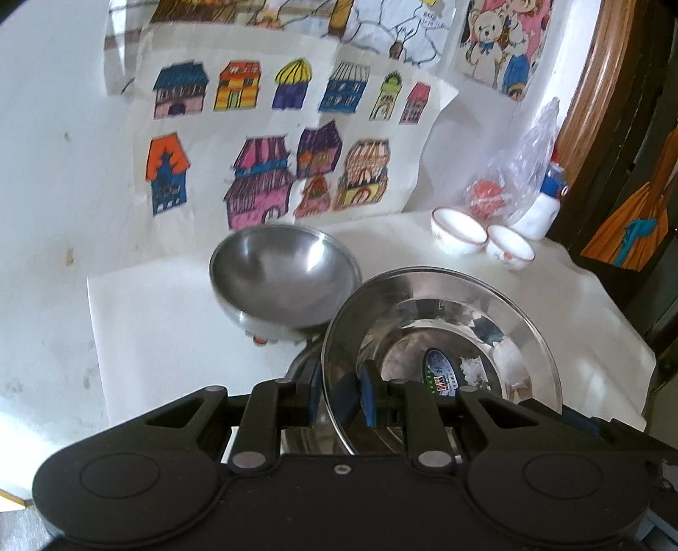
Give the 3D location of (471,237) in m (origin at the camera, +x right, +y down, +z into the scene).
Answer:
(0.191, -0.083, 0.439)

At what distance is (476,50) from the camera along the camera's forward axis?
323mm

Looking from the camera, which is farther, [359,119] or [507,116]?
[507,116]

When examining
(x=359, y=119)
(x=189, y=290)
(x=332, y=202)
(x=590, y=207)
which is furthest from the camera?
(x=590, y=207)

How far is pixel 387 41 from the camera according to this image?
10.32 inches

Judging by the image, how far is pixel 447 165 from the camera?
47.2 centimetres

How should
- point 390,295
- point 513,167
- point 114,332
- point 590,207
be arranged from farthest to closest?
point 590,207 → point 513,167 → point 114,332 → point 390,295

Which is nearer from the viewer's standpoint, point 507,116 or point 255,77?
point 255,77

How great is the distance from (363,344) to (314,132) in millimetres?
238

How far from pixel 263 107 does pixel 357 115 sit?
11.5 cm

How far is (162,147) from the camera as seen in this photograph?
0.741ft

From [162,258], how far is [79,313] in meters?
0.128

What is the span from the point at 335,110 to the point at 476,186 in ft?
1.070

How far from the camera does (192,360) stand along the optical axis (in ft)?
0.755

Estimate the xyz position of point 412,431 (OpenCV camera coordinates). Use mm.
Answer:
(17, 34, 72)

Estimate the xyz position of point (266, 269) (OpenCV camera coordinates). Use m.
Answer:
(-0.066, -0.021, 0.274)

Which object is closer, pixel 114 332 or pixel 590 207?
pixel 114 332

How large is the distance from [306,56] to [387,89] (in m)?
0.115

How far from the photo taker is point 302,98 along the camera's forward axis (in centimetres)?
26.8

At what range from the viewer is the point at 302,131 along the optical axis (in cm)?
29.5

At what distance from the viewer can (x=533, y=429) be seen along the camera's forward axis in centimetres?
6.4

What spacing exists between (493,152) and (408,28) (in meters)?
0.300

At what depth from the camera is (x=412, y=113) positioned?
0.359 metres
